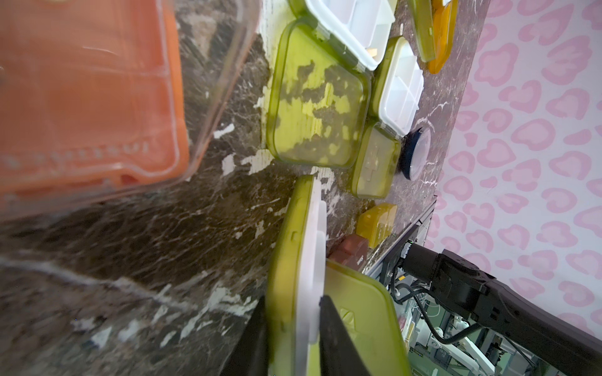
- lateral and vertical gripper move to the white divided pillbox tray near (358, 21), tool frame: right 37 mm and up 113 mm
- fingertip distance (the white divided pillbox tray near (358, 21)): 145 mm
